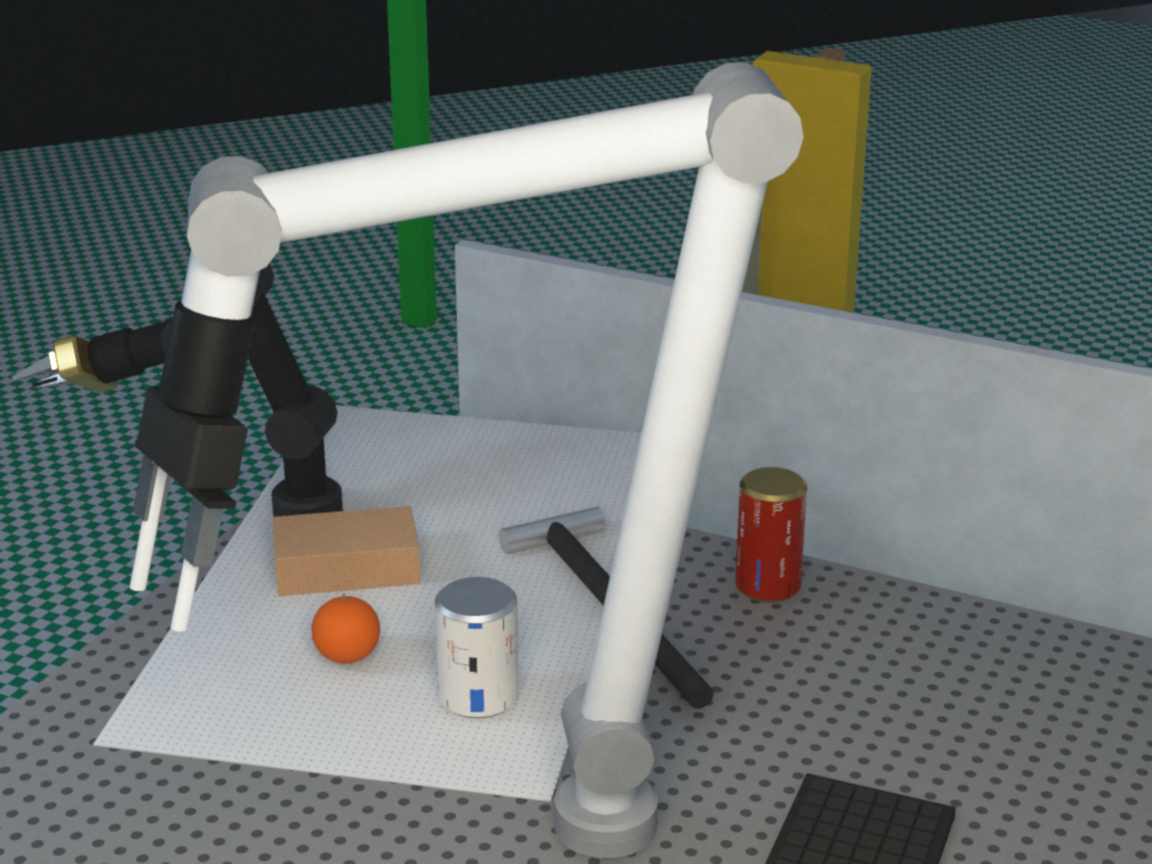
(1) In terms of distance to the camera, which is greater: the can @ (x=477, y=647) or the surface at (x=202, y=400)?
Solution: can @ (x=477, y=647)
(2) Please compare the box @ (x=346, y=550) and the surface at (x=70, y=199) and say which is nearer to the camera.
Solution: box @ (x=346, y=550)
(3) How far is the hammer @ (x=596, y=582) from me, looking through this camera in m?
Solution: 1.99
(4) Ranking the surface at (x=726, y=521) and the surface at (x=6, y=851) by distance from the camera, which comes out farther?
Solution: surface at (x=726, y=521)
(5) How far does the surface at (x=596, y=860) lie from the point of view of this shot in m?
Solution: 1.65
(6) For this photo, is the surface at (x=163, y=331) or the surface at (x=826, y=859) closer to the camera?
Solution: surface at (x=826, y=859)
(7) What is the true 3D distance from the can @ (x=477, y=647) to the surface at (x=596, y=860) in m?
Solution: 0.23
